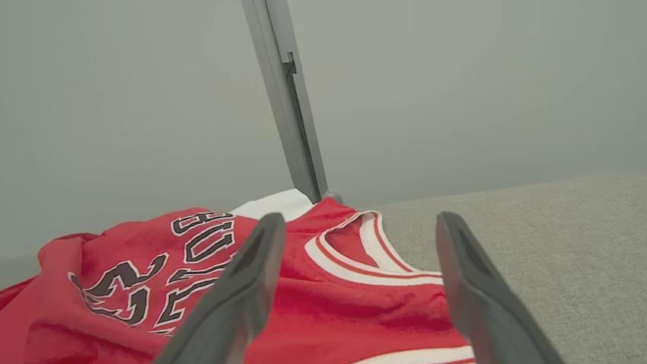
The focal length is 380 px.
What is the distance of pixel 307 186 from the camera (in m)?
0.737

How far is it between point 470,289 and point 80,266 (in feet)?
1.268

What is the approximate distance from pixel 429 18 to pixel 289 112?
10.97 inches

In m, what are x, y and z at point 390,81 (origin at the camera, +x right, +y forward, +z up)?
(0.113, 0.626, 0.168)

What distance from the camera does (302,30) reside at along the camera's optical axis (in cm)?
61.0

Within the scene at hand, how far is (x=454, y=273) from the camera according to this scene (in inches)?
3.32

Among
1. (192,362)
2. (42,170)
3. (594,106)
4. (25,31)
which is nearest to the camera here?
(192,362)

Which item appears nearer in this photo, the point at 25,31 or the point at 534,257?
the point at 534,257

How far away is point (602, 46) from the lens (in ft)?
1.817

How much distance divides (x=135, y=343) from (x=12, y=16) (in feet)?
2.242

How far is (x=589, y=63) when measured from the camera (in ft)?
1.861

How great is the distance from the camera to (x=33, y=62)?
677mm

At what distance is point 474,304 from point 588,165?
2.368 ft

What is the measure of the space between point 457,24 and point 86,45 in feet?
2.002

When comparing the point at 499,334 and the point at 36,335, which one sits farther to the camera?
the point at 36,335

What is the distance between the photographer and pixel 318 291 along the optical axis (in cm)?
24.1

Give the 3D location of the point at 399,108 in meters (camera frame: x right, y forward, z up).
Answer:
(0.131, 0.642, 0.127)

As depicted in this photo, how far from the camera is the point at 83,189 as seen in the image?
0.781 meters

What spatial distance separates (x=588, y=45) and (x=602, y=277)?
487 mm

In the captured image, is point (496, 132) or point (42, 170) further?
point (42, 170)

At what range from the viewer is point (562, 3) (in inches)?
21.20

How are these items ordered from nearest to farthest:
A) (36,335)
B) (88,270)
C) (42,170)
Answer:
(36,335) < (88,270) < (42,170)

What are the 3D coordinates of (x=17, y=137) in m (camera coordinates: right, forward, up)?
(-0.581, 0.746, 0.084)
